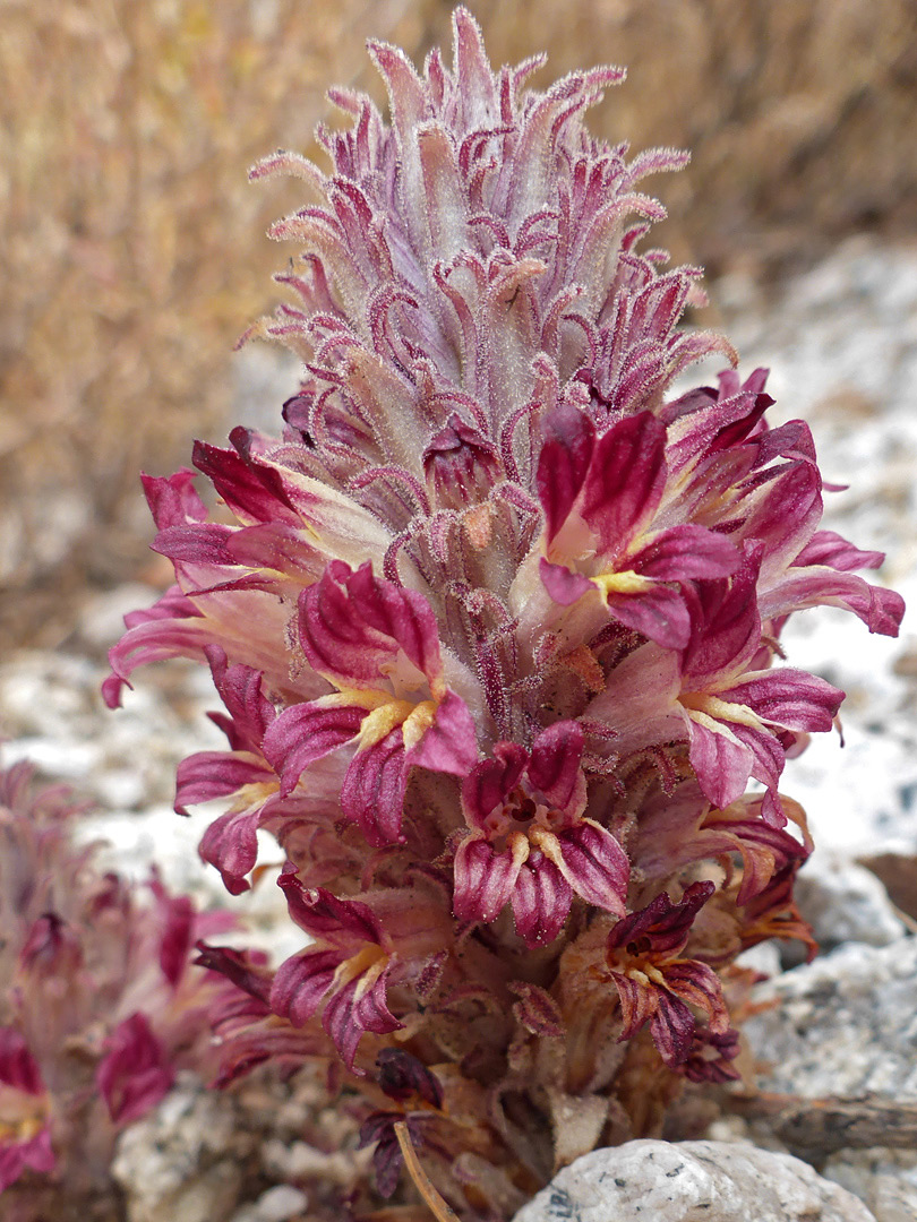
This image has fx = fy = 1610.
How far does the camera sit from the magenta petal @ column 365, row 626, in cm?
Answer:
16.5 cm
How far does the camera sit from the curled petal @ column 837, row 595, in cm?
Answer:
18.1 cm
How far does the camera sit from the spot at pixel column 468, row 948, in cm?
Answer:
18.4 cm
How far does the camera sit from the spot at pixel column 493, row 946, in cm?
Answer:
18.7 cm
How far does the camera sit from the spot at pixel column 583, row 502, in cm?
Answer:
16.6 cm
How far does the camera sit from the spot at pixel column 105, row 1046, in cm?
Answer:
22.8 cm
